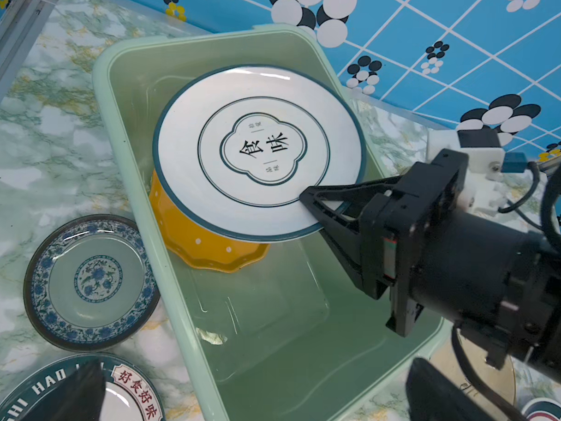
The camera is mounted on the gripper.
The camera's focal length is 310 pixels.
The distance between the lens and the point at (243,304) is 44.0cm.
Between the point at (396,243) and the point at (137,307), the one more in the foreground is the point at (396,243).
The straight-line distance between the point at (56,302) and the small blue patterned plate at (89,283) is 3.9cm.
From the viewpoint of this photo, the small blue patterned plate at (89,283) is 36.6cm away.
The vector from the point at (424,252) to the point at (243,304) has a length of 31.2cm.
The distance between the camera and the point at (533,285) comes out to 14.9cm.
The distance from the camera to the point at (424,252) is 17.6cm.
